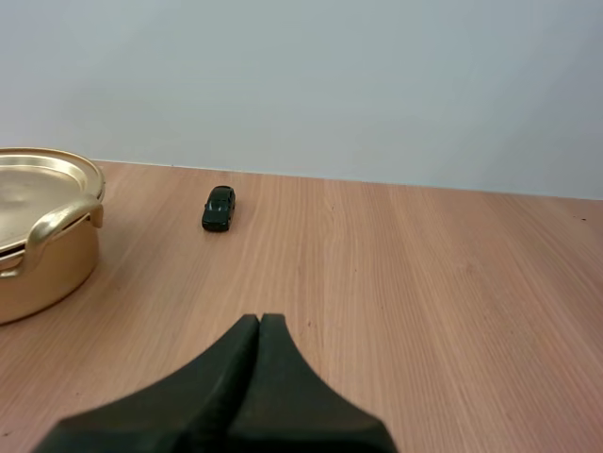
Q: Move the pot lid, not the camera: which way, horizontally, gets it centred in the image?
A: right
Q: If the robot picked up the black toy car, which horizontal direction would it need to carry it to reach the pot lid?
A: left
Q: I'm curious, is the black toy car wider than 0.06 metres? (Y/N)
A: N
